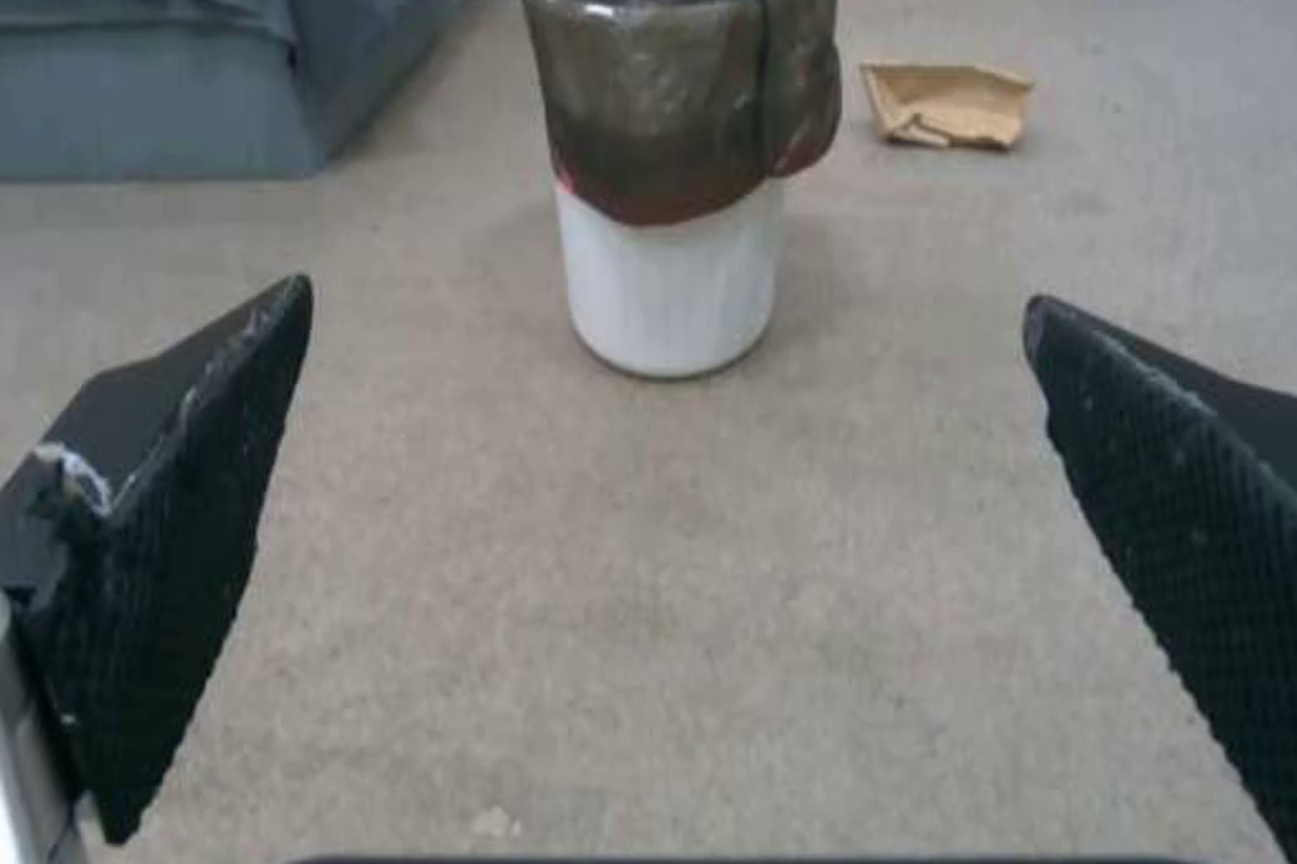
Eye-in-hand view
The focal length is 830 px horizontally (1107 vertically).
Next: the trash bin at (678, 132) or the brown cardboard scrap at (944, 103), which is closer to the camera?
trash bin
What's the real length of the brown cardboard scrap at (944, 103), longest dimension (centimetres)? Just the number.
18.0
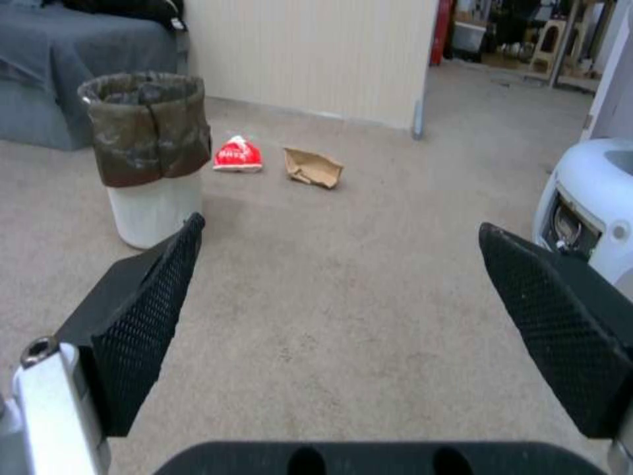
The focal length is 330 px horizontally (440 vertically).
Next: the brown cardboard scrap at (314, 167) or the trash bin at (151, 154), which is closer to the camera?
trash bin
